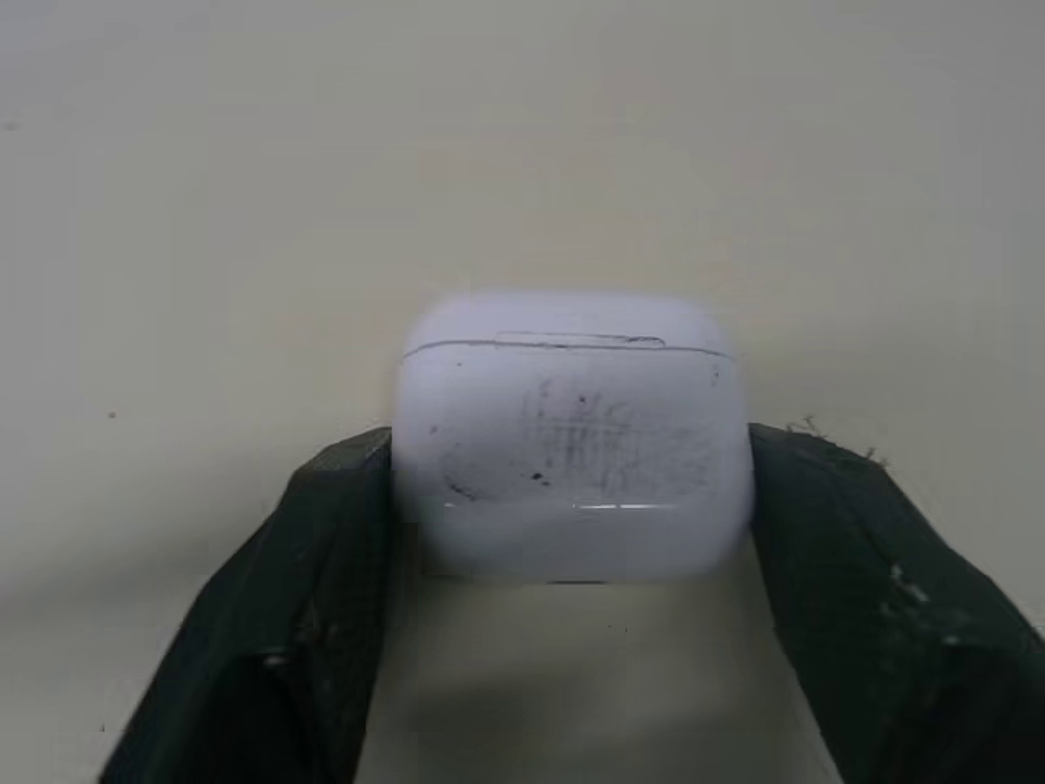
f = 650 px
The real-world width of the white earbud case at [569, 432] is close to 5.0 centimeters.
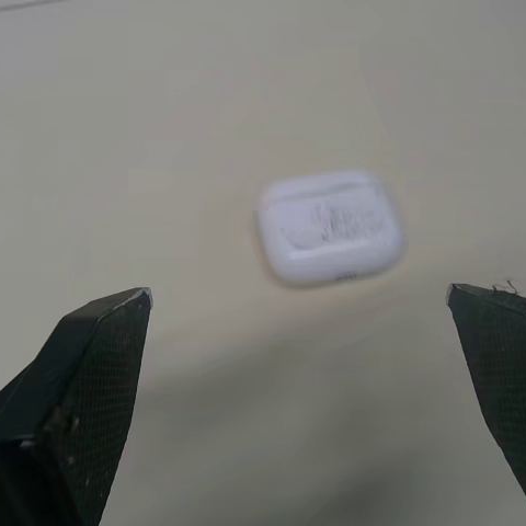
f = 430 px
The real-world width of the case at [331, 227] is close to 5.4 centimeters.
